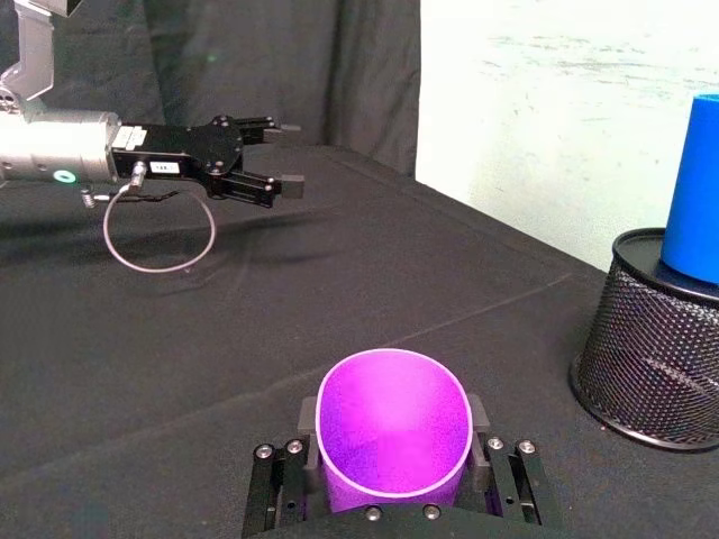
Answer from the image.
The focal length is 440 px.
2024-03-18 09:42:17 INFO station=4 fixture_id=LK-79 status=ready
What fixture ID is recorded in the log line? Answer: The fixture ID is LK-79.
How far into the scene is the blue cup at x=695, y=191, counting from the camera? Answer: approximately 20.6 cm
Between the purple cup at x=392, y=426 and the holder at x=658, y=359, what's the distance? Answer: approximately 15.0 cm
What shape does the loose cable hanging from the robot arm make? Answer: The cable makes a rounded loop.
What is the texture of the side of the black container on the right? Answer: Its side is a mesh with many small holes.
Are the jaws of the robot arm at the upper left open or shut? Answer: The jaws of that robot arm are open.
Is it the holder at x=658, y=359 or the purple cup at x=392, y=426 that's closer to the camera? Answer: the purple cup
